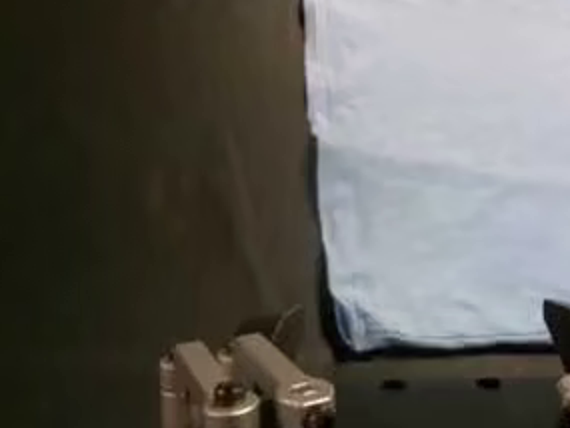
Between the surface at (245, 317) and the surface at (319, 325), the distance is 1.2 in.
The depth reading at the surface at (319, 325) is 11.0 in.
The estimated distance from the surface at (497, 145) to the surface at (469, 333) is 5.7 in.
